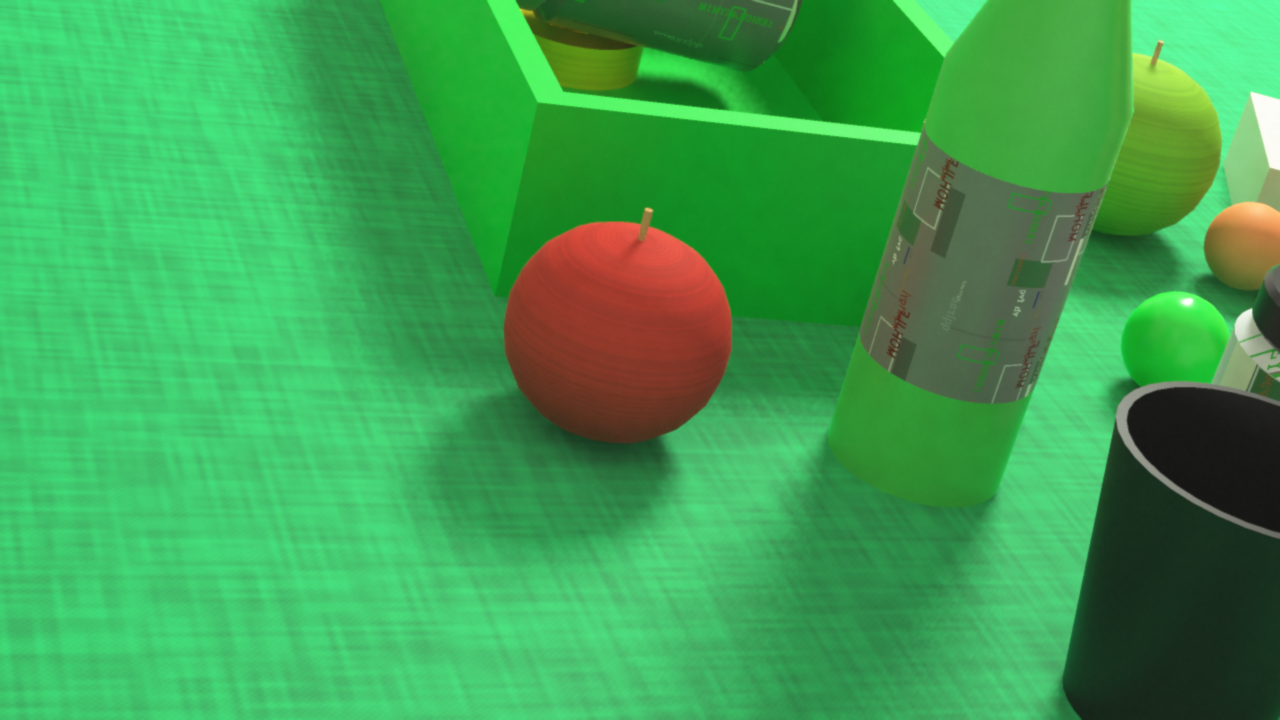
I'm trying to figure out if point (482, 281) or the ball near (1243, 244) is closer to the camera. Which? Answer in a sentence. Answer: Point (482, 281) is nearer the lens.
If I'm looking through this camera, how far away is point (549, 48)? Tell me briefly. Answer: Estimated at 37.4 inches.
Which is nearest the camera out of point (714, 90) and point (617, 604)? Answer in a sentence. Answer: The closer one is point (617, 604).
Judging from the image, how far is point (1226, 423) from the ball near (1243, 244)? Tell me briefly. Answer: Roughly 11.5 inches.
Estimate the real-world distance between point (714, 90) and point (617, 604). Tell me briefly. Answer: Close to 16.3 inches.
